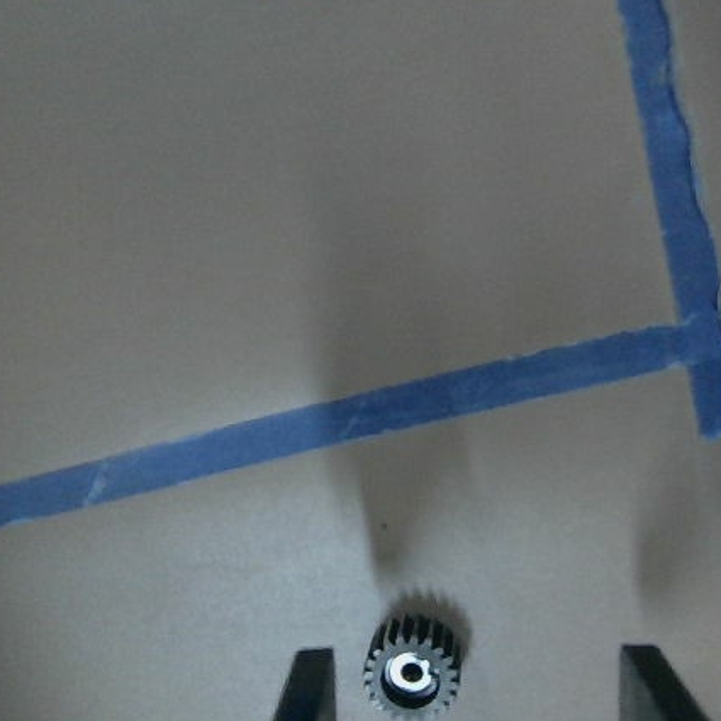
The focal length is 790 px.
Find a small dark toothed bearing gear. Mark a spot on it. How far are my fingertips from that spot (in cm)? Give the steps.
Where the fingertips would meet: at (475, 687), depth ~ 16.0 cm
Small dark toothed bearing gear: at (416, 657), depth ~ 17.8 cm
Forward = object depth - fingertip depth = 17.8 - 16.0 = 1.8 cm
Right of the fingertips ~ -1.2 cm
Down from the fingertips ~ 0.0 cm
Distance = sqrt(forward**2 + right**2 + down**2) = sqrt(1.8**2 + (-1.2)**2 + 0.0**2) = 2.2 cm
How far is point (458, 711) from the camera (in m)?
0.186
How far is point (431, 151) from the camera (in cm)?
16.3
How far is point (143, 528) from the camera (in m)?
0.184
